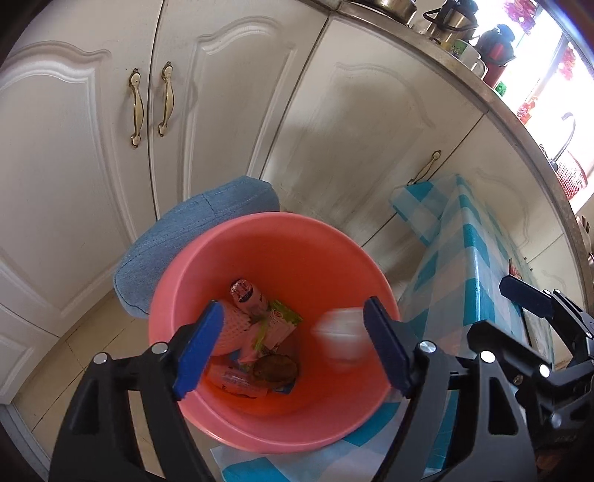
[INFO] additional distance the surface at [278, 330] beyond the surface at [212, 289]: 3.3 inches
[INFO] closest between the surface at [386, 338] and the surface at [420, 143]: the surface at [386, 338]
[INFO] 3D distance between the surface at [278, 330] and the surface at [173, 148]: 14.7 inches
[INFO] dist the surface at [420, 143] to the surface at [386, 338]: 20.3 inches
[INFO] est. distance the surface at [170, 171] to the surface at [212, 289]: 11.3 inches
